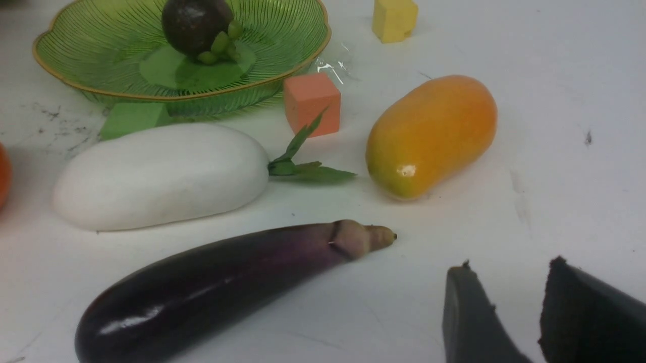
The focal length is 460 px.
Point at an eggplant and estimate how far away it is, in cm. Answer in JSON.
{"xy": [217, 287], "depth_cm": 20.6}
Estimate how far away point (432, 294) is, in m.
0.252
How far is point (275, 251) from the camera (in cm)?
22.7
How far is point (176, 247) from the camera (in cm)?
27.4
